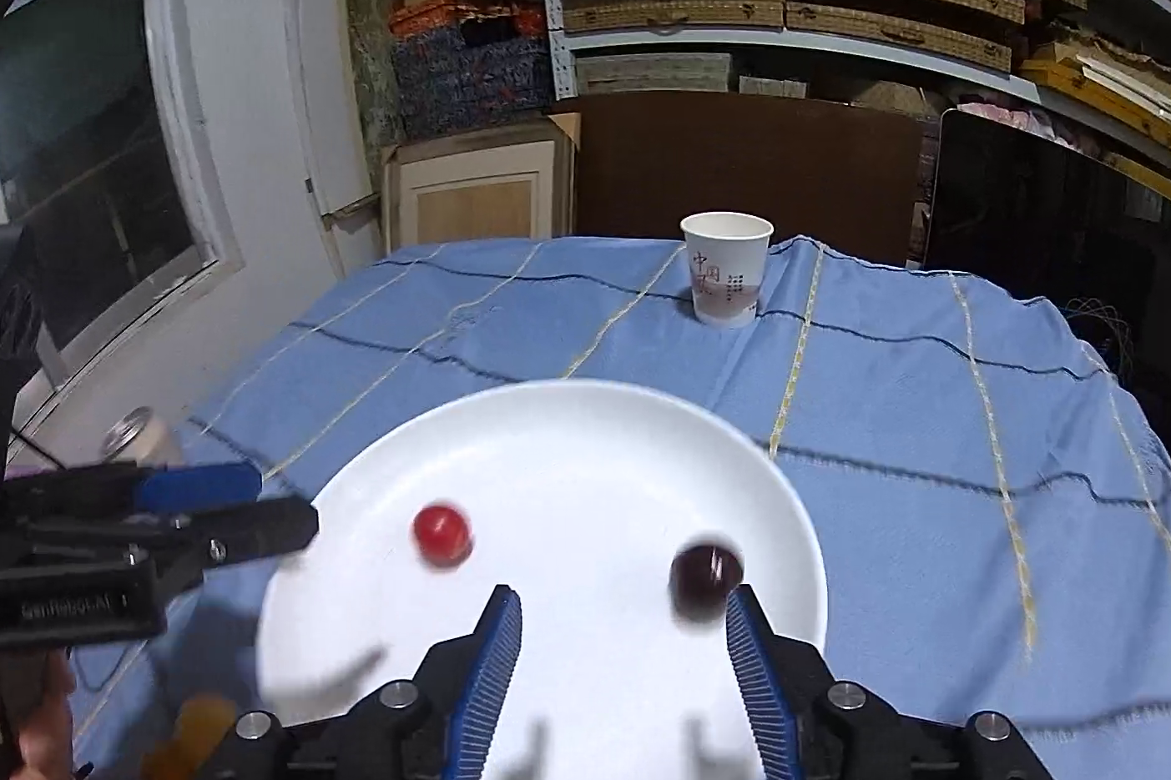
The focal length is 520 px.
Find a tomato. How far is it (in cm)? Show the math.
Location: (441, 535)
Edge pixels: (432, 504), (453, 568)
Apparent size = √((453 − 432)² + (568 − 504)²) = 67 px
Actual size ≈ 3.2 cm
Distance from the camera = focal length × actual size ÷ apparent size = 520 × 3.2 ÷ 67 = 24.8 cm
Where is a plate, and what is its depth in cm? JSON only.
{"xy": [573, 434], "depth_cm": 29.4}
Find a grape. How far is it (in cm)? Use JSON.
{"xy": [707, 571], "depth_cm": 20.8}
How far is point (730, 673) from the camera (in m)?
0.196
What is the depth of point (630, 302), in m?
0.451
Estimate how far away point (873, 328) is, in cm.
40.0
